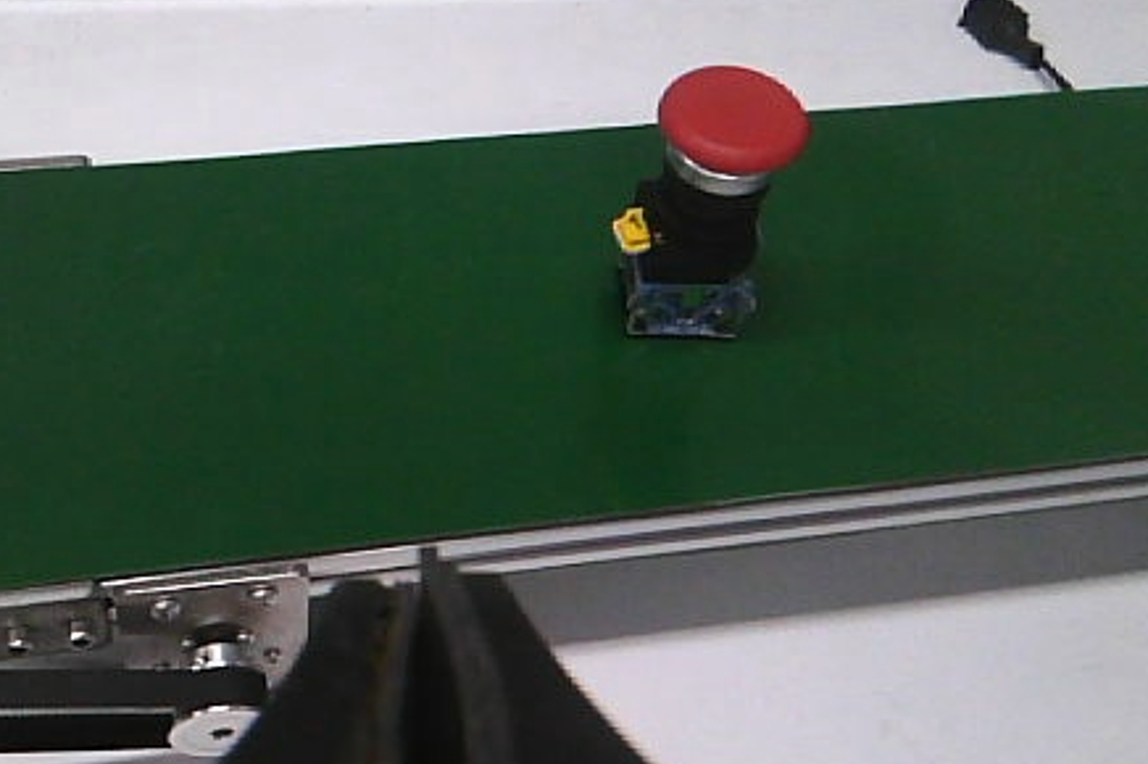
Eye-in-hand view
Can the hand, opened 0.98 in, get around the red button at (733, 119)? no
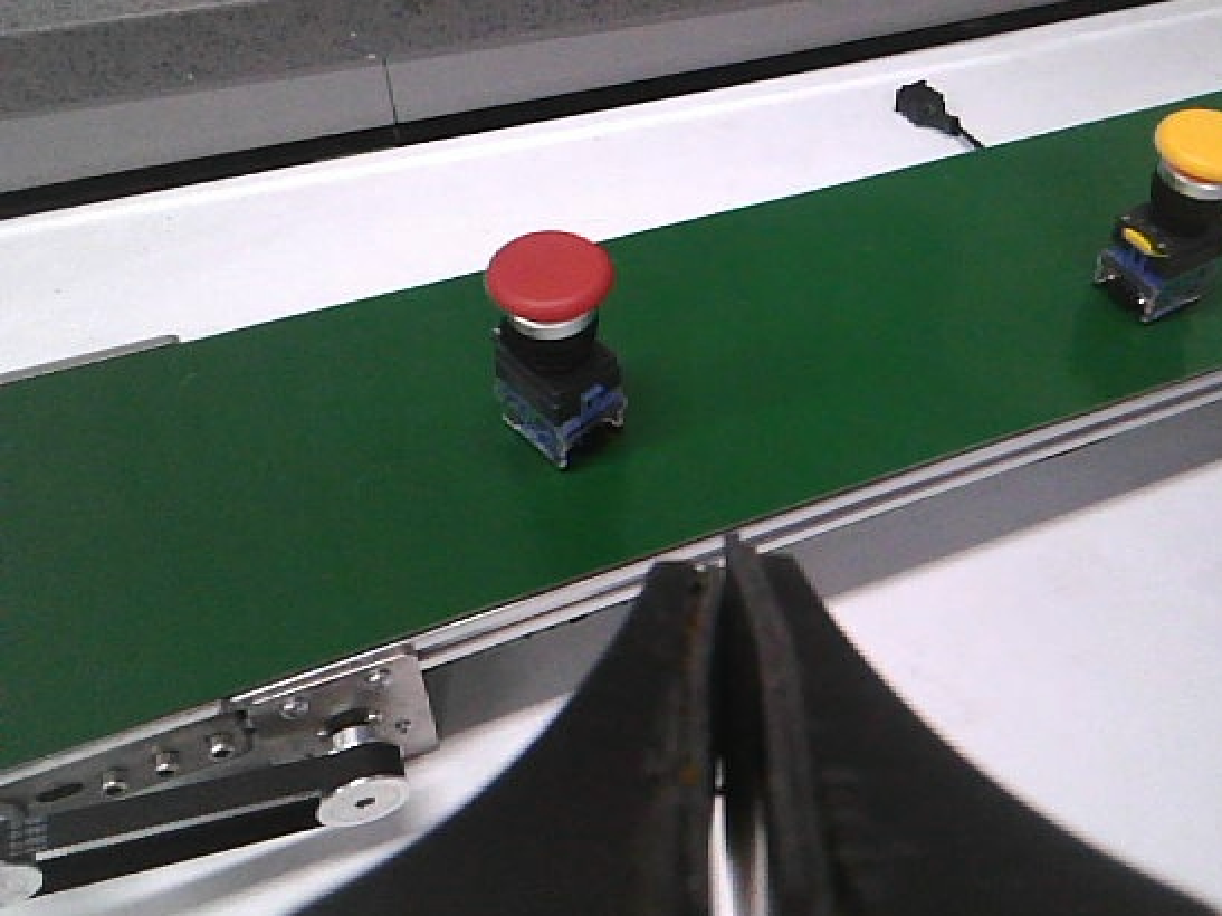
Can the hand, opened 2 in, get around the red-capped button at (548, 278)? yes
